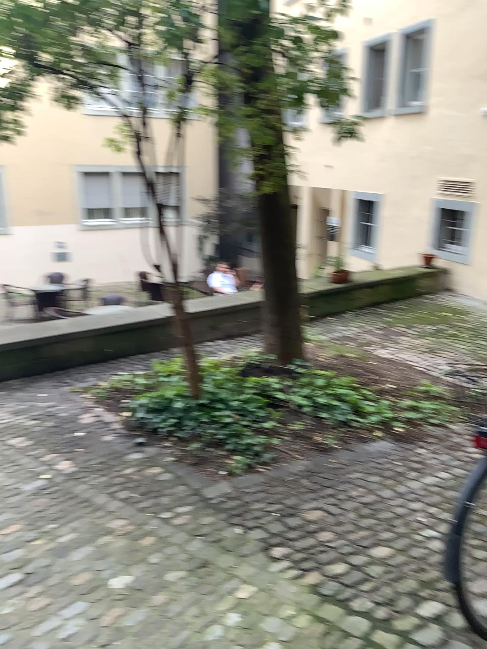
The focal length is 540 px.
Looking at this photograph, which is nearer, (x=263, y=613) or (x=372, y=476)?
(x=263, y=613)

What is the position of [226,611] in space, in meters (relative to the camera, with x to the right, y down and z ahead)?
(-0.06, 1.11, 2.05)

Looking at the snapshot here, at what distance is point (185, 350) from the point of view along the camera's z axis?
3.89 m

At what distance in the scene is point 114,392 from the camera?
459 cm

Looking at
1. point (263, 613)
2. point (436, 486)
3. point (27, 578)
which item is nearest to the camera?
point (263, 613)

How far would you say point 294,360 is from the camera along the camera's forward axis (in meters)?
4.70

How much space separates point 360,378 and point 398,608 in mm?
2591

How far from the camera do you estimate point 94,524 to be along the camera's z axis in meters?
2.66

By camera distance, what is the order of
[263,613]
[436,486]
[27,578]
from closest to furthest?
1. [263,613]
2. [27,578]
3. [436,486]

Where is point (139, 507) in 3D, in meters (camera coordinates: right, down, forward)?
(-0.53, 0.99, 2.81)

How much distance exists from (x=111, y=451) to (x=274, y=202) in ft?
6.77

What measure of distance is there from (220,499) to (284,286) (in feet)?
6.65

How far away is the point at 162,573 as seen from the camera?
2277 millimetres

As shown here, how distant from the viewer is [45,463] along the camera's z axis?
3352mm

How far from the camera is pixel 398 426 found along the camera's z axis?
3809mm

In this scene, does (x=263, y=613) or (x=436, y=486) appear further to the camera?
(x=436, y=486)

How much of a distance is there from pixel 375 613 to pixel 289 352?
279 centimetres

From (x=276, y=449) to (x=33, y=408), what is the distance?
2.09 meters

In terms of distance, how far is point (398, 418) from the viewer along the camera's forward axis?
3916mm

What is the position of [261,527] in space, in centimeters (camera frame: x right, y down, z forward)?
(9, 101, 260)

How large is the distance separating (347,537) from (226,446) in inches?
45.8

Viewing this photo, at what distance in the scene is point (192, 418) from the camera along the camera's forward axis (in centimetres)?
374
